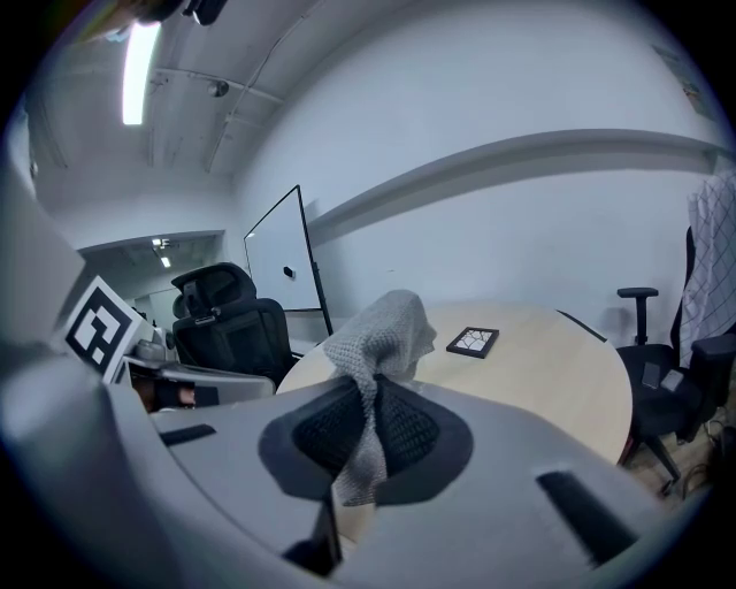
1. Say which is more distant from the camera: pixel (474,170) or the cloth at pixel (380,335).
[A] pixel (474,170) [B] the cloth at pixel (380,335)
[A]
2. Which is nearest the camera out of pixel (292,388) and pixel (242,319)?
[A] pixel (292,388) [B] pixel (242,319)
[A]
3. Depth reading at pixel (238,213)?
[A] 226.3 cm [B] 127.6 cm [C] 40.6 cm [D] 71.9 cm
[A]
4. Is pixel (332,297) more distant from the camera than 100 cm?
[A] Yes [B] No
[A]
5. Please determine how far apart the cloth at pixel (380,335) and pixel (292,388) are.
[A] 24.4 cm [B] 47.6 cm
[B]
